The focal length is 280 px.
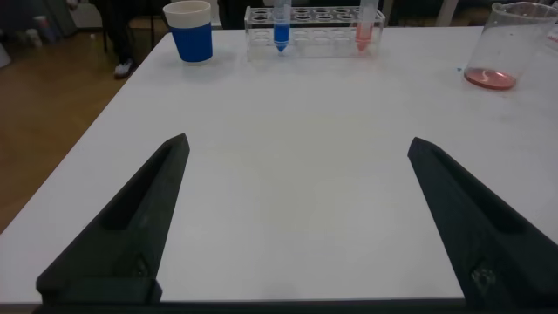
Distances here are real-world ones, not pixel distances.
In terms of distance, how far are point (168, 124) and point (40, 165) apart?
1.42m

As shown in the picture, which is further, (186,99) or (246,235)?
(186,99)

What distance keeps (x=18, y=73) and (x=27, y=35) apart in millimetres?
618

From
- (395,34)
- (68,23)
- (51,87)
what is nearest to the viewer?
(395,34)

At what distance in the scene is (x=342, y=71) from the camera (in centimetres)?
48.0

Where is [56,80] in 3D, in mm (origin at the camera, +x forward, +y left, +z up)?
(2010, 1574, 543)

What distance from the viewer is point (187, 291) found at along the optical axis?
0.714 feet

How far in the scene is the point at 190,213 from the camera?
0.27 m

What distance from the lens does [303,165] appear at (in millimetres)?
315

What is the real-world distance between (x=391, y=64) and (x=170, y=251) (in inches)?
18.25

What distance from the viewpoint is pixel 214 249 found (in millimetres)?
243

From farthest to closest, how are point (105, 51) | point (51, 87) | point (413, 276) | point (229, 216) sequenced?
point (105, 51)
point (51, 87)
point (229, 216)
point (413, 276)

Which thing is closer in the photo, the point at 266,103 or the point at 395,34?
the point at 266,103

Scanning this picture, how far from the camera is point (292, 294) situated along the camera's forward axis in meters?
0.21

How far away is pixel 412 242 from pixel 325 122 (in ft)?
0.60

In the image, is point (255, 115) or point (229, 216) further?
point (255, 115)

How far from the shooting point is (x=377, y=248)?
0.24m

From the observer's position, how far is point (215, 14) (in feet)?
6.47

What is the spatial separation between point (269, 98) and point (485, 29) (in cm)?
32.4

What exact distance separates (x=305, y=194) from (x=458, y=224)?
197mm

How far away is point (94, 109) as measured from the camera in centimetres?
171.8

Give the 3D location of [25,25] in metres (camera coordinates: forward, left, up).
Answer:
(2.528, 2.252, 1.180)

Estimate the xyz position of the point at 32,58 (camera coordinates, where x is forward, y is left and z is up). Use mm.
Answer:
(2290, 1987, 798)
